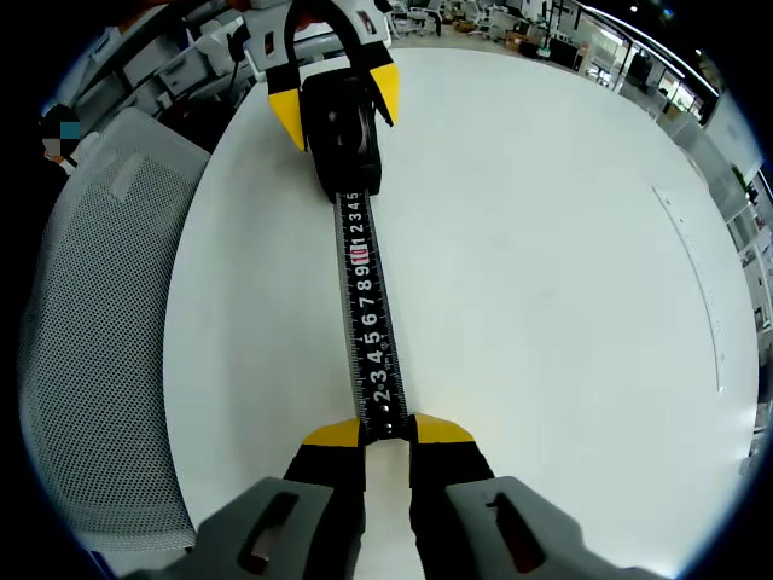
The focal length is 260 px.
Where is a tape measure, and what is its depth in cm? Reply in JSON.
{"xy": [375, 365], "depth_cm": 12.4}
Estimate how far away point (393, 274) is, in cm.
15.5
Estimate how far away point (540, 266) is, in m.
0.151
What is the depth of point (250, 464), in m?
0.119
